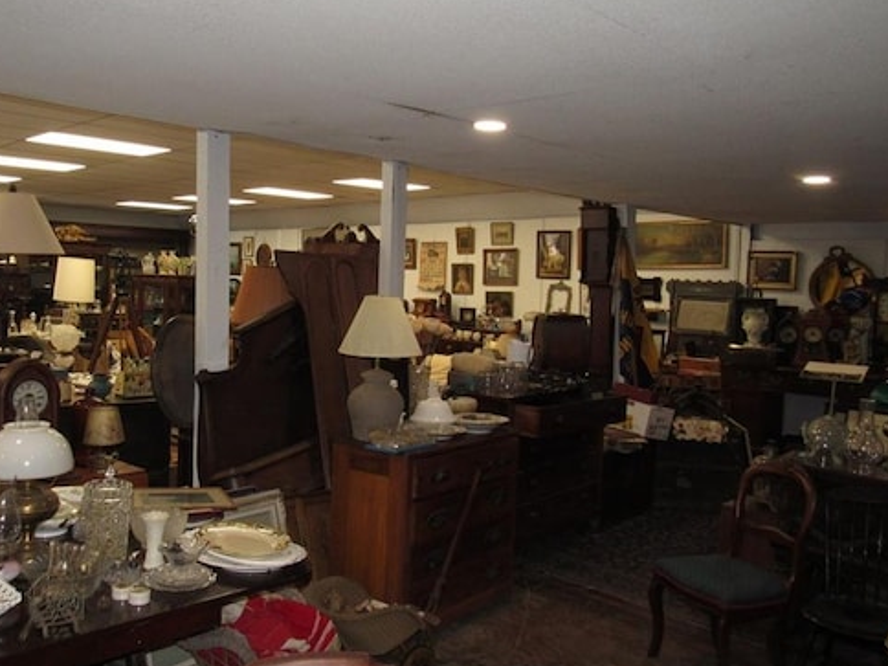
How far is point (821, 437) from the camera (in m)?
3.785
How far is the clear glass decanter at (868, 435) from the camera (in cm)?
371.5
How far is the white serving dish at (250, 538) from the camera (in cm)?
238.1
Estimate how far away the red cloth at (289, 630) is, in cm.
262.5
